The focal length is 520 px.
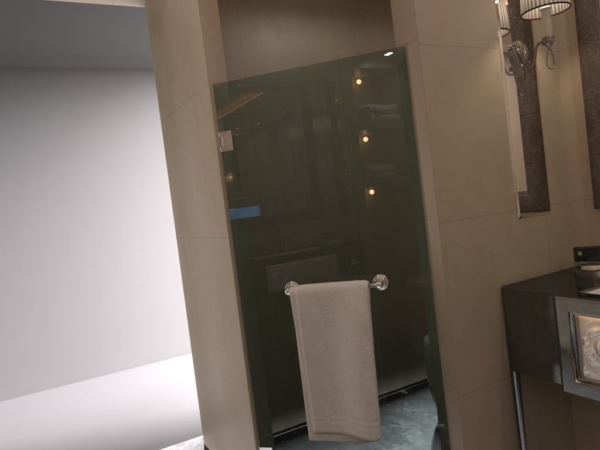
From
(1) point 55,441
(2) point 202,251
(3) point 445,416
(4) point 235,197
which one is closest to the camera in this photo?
(2) point 202,251

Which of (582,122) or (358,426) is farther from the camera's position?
(582,122)

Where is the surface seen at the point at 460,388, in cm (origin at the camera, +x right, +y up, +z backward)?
(59, -60, -190)

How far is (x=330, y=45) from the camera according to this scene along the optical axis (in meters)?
3.17

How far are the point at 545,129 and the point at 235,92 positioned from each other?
4.03 m

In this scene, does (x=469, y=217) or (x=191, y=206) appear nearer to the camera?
(x=469, y=217)

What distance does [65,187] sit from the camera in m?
4.38

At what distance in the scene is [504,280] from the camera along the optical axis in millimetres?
2028

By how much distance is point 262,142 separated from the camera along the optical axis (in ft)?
18.3

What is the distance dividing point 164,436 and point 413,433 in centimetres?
230

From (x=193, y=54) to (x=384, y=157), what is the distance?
3.33m

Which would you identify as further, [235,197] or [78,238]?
[235,197]

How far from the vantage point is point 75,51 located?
402 cm

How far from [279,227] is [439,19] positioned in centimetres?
369

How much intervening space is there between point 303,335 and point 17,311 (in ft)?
10.4

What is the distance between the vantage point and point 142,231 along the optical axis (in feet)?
15.3

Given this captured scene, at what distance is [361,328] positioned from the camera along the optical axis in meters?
1.91

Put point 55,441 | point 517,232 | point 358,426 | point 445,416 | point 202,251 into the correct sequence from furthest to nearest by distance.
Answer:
point 445,416, point 55,441, point 202,251, point 517,232, point 358,426

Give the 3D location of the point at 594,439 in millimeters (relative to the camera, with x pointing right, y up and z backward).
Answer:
(1209, -882, -2134)

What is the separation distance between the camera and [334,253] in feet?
17.3

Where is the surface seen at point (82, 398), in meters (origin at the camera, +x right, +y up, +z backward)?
(-1.66, -1.32, -3.96)

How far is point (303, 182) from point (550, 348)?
3803 millimetres

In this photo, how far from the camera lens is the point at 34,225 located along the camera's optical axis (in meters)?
4.26
